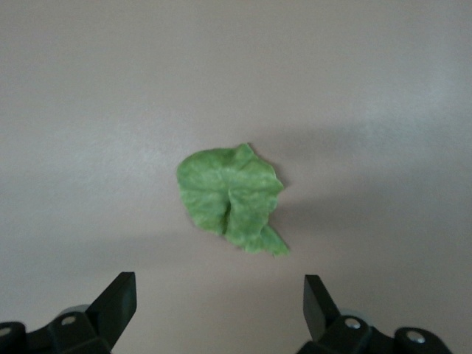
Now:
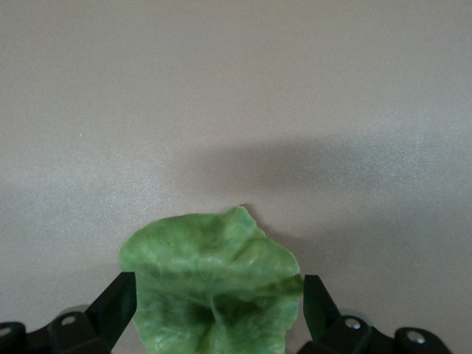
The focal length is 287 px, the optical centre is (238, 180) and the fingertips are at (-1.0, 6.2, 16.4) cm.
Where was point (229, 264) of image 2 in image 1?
[238, 172]
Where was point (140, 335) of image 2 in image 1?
[189, 213]
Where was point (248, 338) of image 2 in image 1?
[248, 212]
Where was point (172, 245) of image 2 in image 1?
[207, 163]
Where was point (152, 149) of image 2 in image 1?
[194, 111]
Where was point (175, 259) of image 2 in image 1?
[209, 170]
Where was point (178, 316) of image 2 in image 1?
[210, 202]
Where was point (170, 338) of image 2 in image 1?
[206, 214]
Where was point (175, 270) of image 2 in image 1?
[209, 176]
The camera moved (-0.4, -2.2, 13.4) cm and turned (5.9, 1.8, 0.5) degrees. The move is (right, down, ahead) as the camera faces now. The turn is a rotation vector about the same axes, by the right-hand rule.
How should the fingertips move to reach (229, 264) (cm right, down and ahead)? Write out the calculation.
In image 1: (238, 172)
Lens distortion: small
Corrected for the turn = (238, 172) rotated by (-5.9, -1.8, -0.5) degrees = (229, 202)
Parallax in y = 202 - 264 = -62 px
Pixels from centre = 202 - 180 = 22 px
Depth = (focal length * move down - pixels from centre * move ahead) / parallax = (287 * (-2.2) - 22 * 13.4) / (-62) = (-631.4 - 294.8) / (-62) = -926.2 / (-62) = 14.9 cm
Right of the camera = (x - centre x) * depth / focal length = (229 - 238) * 14.9 / 287 = -0.5 cm
Down from the camera = (y - centre y) * depth / focal length = (264 - 180) * 14.9 / 287 = 4.4 cm
From the fingertips = (right, down, depth) - fingertips = (-0.5, 4.4, 14.9) - (-1.0, 6.2, 16.4) = (0.5, -1.8, -1.5) cm
Is that point where the fingertips would close? no
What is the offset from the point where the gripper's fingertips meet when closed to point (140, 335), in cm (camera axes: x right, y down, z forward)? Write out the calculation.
In image 1: (189, 213)
Lens distortion: small
Corrected for the turn = (189, 213) rotated by (-5.9, -1.8, -0.5) degrees = (179, 244)
Parallax in y = 244 - 335 = -91 px
Pixels from centre = 244 - 180 = 64 px
Depth = (focal length * move down - pixels from centre * move ahead) / parallax = (287 * (-2.2) - 64 * 13.4) / (-91) = (-631.4 - 857.6) / (-91) = -1489 / (-91) = 16.4 cm
Right of the camera ~ -5.7 cm
Down from the camera ~ 9.0 cm
From the fingertips = (right, down, depth) - fingertips = (-5.7, 9.0, 16.4) - (-1.0, 6.2, 16.4) = (-4.7, 2.8, 0.0) cm
Is that point where the fingertips would close? no
